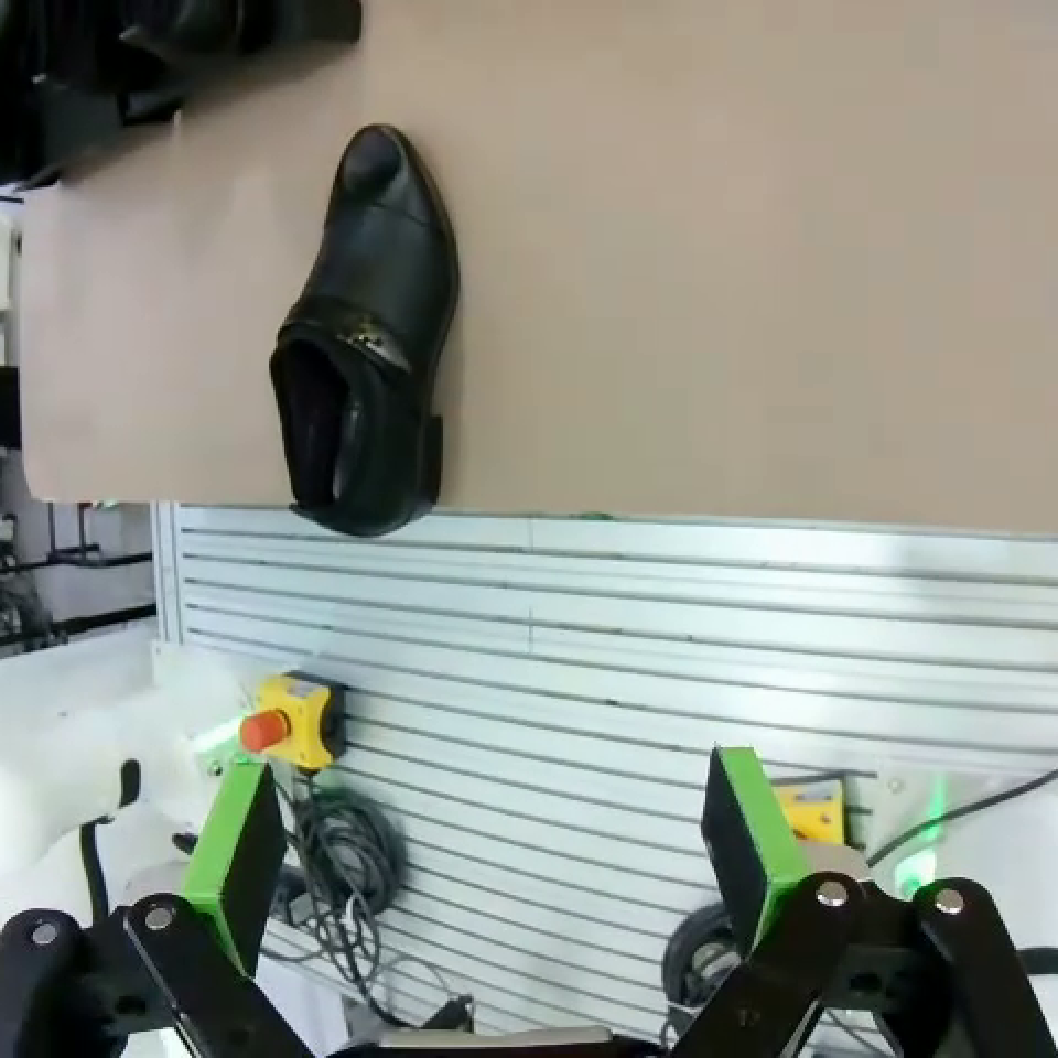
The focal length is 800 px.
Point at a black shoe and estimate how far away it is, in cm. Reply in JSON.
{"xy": [360, 340], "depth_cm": 45.2}
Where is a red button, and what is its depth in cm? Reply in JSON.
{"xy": [263, 728], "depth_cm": 73.3}
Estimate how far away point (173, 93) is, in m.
0.56
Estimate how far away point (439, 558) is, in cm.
70.8
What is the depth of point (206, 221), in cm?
62.2
